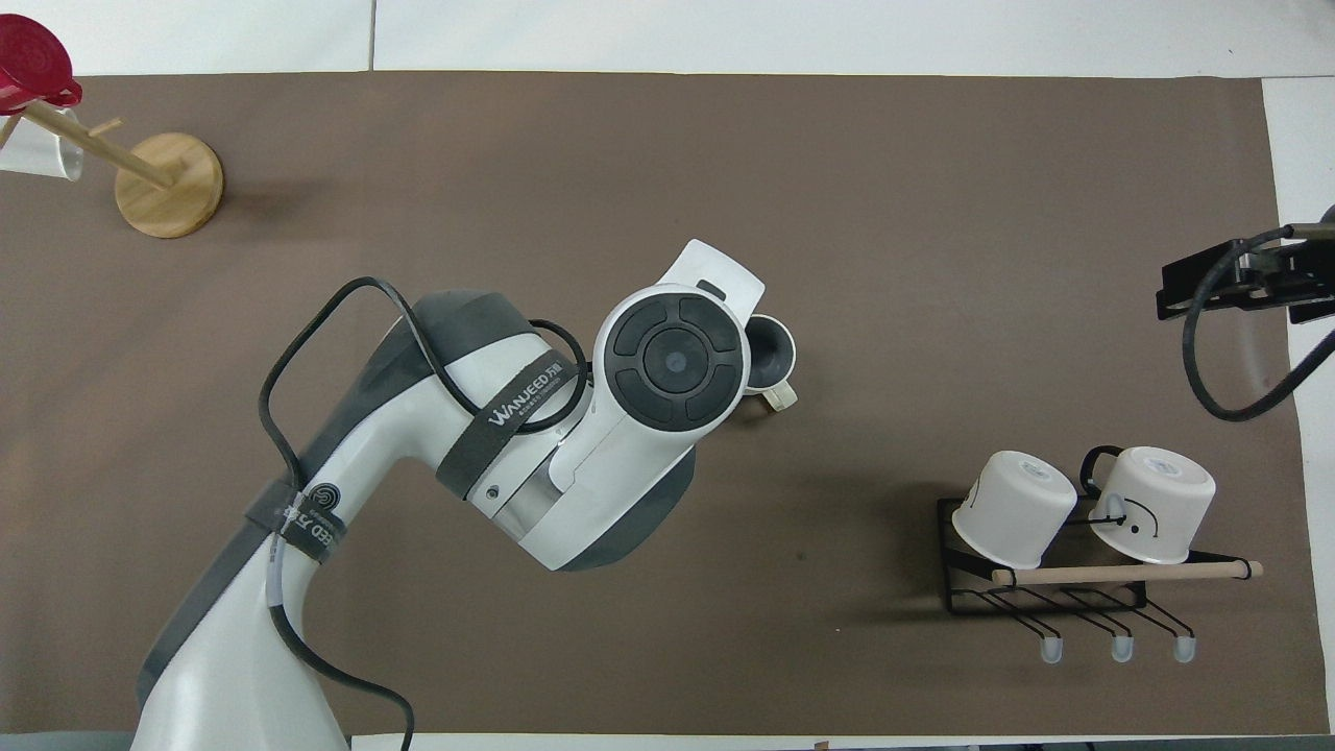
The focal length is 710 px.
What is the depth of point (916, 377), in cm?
85.2
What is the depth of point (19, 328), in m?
0.876
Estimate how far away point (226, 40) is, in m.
0.913
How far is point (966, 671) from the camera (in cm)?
81.6
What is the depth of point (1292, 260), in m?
0.404
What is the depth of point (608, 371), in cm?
34.1
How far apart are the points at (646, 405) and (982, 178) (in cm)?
71.9
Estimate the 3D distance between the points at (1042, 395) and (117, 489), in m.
1.102
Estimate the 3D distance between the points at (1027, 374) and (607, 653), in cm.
59.3
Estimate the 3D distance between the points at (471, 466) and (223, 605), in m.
0.123
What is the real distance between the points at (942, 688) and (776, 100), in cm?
72.7
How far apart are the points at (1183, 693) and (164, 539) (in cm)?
119.1
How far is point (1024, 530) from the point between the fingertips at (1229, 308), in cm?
28.2
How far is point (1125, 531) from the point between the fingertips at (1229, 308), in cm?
30.8
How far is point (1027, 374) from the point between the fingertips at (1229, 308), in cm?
35.8
